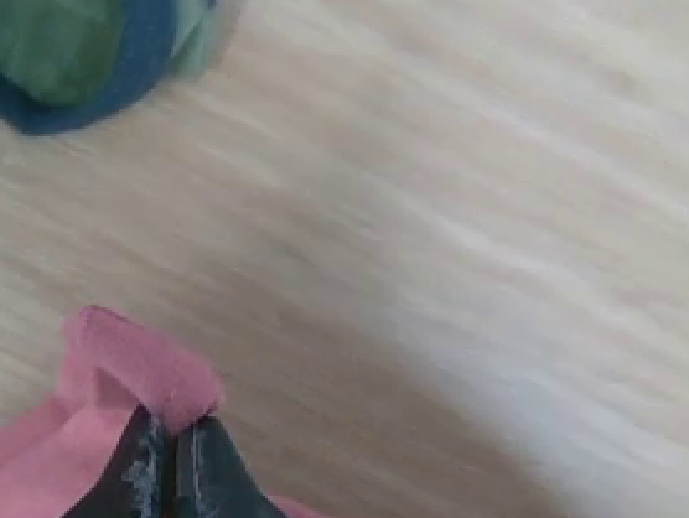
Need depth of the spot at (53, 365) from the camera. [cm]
27.0
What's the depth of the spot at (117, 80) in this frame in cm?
23.4
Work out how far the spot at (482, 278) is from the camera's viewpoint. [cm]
28.8
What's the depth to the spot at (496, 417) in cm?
29.3
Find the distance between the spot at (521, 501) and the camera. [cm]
29.7
